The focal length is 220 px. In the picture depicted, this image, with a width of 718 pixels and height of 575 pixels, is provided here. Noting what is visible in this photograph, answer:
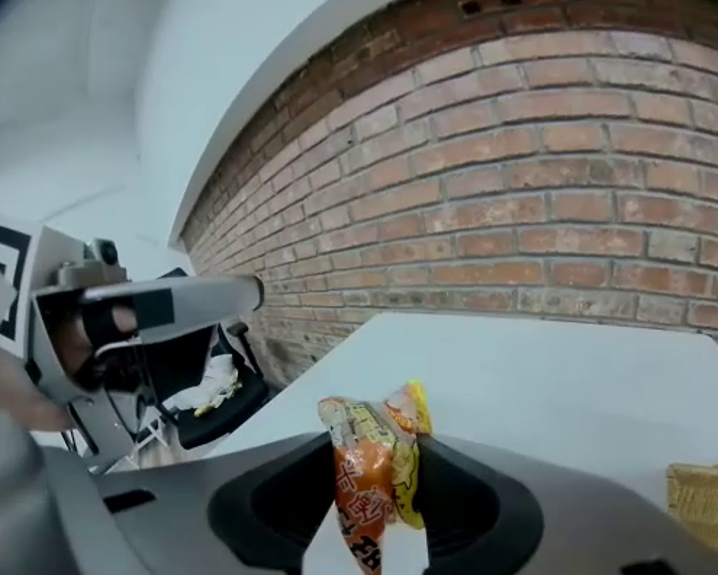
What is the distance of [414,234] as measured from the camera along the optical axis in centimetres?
48.5

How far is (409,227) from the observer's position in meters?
0.486

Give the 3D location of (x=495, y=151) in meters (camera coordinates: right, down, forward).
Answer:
(0.232, -0.251, 0.331)

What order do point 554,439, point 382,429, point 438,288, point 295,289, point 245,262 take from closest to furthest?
point 382,429, point 554,439, point 438,288, point 295,289, point 245,262

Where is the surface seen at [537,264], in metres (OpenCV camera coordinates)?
(0.330, -0.055, 0.342)

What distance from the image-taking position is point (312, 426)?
0.909 ft

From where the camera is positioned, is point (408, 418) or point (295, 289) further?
point (295, 289)

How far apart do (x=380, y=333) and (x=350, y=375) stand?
149 millimetres

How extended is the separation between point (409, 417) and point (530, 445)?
0.655 ft

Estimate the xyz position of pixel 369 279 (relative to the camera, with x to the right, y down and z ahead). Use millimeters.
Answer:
(27, -22, 610)

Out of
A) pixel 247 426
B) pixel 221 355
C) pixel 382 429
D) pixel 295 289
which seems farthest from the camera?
pixel 221 355

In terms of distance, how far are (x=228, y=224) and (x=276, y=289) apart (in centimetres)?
44.3

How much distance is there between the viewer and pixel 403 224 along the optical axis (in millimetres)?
491

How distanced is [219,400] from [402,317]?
0.990m

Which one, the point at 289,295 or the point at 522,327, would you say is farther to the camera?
the point at 289,295

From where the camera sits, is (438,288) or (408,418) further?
(438,288)

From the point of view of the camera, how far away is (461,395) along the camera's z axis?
0.845 feet

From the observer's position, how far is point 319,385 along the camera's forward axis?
1.204 ft

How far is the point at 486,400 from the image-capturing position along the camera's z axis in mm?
236

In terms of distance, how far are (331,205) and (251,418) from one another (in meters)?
0.537

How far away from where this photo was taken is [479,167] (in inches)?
14.09

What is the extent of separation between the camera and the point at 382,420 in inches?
3.48

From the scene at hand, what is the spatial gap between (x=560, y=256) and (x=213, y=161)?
1.155 metres
